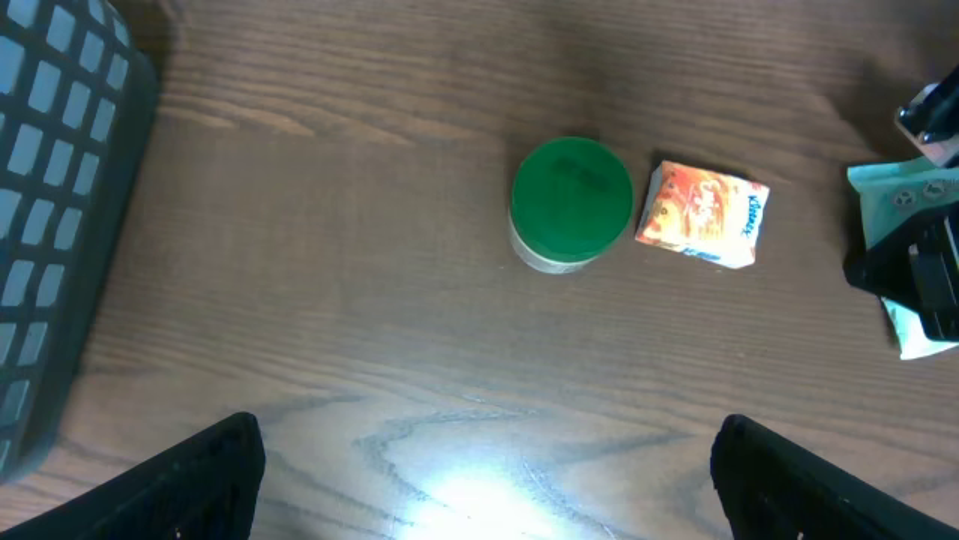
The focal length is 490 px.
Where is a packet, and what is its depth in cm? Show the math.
Pixel: (700, 219)
Edges: (648, 199), (758, 229)
Size in pixels = sqrt((758 - 648)^2 + (229 - 199)^2) = 114 px
Physical size ≈ 7.1 cm
Depth = focal length * physical size / size in pixels = 490 * 7.1 / 114 = 30.5 cm
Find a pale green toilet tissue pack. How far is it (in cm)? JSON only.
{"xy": [904, 188], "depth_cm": 31.1}
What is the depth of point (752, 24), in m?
0.356
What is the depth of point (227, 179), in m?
0.353
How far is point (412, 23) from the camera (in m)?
0.363
